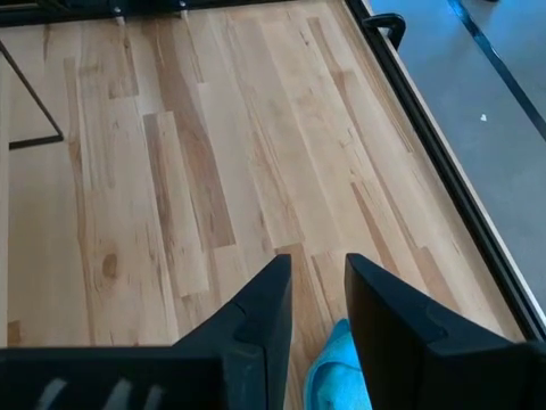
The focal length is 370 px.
- How far laterally do the gripper fingers have to travel to be aligned with the light blue cloth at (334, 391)?
- right 0.04 m
- What's the approach distance from the fingertips to the light blue cloth?
- 0.19 m
- Am I supposed to move up or down in my camera frame to point at the light blue cloth?
- down
